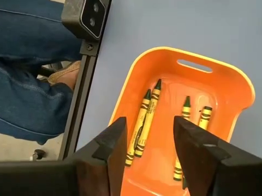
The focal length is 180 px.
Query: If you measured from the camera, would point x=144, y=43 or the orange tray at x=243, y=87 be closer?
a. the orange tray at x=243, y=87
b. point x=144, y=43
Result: a
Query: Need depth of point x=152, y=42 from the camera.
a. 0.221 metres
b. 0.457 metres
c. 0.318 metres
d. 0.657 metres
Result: a
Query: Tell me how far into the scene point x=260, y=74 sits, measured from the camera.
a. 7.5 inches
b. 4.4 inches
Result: a
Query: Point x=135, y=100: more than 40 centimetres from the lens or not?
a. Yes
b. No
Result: b
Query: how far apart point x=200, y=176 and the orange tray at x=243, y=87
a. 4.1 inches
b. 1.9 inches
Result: a
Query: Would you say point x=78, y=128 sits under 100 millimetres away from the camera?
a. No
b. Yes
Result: a
